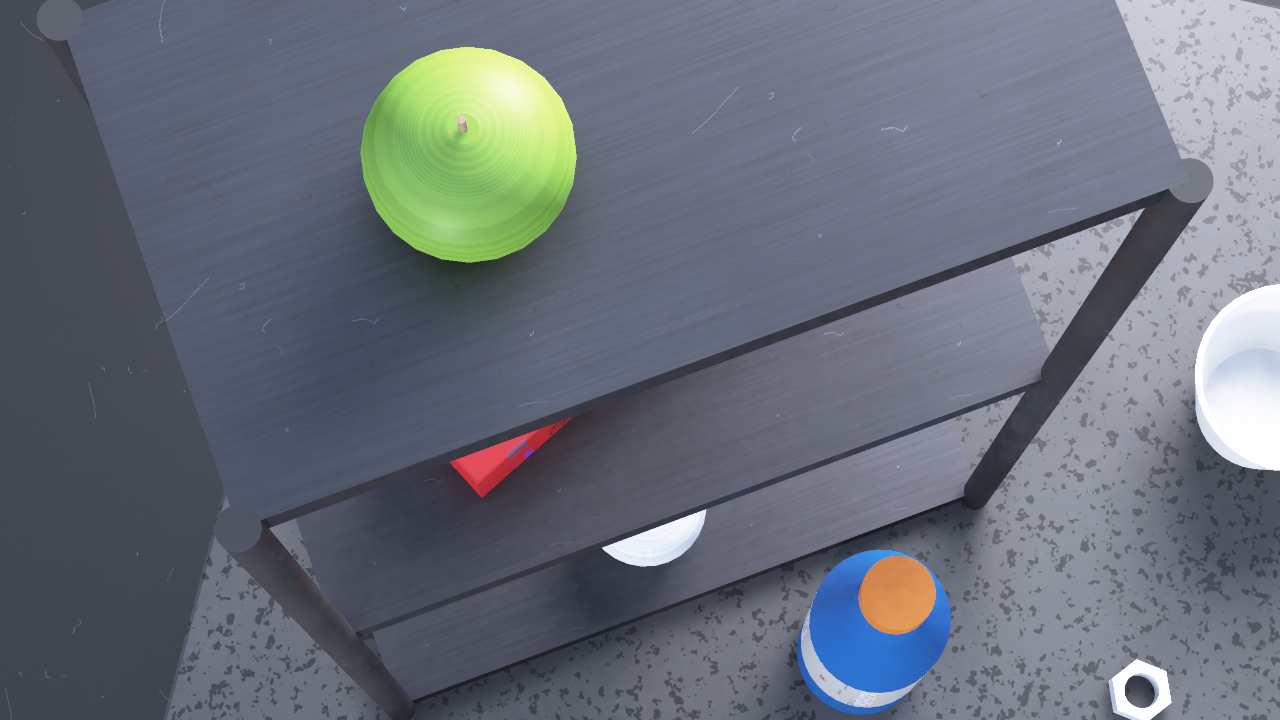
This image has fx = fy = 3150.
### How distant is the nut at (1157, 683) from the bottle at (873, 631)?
About 0.24 metres.

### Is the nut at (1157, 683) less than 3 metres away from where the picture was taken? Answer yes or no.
Yes.

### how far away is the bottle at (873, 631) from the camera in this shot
About 1.29 metres.

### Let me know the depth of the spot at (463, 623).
About 1.48 metres.

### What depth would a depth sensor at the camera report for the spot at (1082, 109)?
About 0.92 metres.

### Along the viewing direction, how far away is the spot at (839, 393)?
About 1.20 metres.

